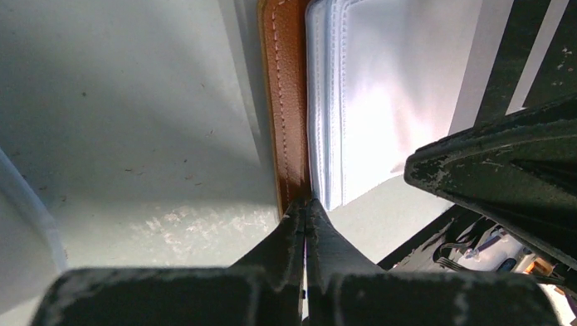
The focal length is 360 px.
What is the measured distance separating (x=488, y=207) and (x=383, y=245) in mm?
141

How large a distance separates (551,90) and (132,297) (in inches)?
6.22

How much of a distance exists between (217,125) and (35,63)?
0.046 meters

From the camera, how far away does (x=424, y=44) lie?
0.122 meters

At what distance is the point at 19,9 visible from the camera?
0.068 m

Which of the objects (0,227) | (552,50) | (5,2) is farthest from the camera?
(552,50)

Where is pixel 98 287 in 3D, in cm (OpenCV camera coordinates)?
(-1.8, 1.2, 3.4)

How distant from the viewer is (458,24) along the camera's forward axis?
0.400 feet

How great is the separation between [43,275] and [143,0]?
0.266 feet

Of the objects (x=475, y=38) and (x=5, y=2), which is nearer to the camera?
(x=5, y=2)

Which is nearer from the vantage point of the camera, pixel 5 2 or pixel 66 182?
pixel 5 2

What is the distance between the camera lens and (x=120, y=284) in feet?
0.112

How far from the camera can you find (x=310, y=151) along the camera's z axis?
0.128m

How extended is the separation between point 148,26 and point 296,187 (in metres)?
0.076

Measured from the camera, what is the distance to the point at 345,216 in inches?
7.33

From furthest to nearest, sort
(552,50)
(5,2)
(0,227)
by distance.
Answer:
(552,50)
(0,227)
(5,2)

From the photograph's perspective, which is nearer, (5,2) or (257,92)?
(5,2)

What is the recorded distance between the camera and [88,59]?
0.079 metres

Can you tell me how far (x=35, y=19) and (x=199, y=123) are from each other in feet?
0.143

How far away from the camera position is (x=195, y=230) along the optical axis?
129 millimetres

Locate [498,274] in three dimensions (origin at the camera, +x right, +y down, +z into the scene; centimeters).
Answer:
(2.0, 1.1, 3.3)

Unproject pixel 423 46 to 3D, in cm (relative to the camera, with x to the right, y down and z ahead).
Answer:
(4.8, -4.1, 12.2)

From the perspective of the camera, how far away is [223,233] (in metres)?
0.138
